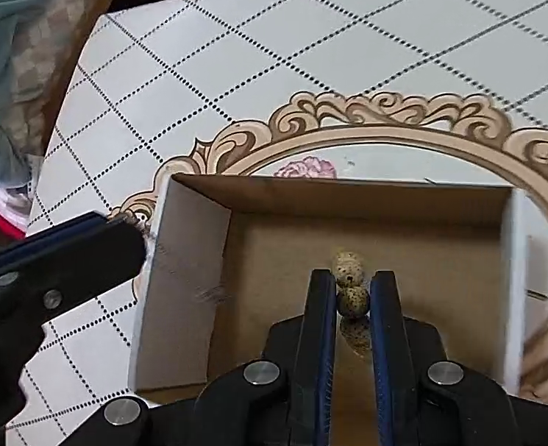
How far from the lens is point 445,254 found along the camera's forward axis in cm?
23.7

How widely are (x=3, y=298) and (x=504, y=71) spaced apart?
282 mm

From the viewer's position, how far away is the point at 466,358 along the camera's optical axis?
220mm

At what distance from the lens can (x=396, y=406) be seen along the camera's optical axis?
2.98 inches

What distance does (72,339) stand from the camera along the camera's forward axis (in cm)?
33.4

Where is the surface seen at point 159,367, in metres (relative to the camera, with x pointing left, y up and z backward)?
(0.064, -0.079, -0.236)

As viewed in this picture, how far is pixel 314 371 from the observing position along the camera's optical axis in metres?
0.084

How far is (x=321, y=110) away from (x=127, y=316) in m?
0.202

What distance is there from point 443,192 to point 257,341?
14.7cm

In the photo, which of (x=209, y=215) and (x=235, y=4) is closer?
(x=209, y=215)

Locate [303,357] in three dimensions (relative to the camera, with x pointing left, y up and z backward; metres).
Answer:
(-0.005, -0.027, -0.089)

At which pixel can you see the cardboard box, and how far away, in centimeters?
[281, 269], 27.5 centimeters

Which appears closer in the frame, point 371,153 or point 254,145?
point 371,153

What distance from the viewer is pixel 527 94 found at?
237 millimetres

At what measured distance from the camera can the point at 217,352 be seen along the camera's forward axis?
0.918ft

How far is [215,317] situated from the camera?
0.939 feet

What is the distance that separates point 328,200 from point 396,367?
0.493 feet

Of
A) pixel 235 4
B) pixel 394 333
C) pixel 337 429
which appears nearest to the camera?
pixel 394 333
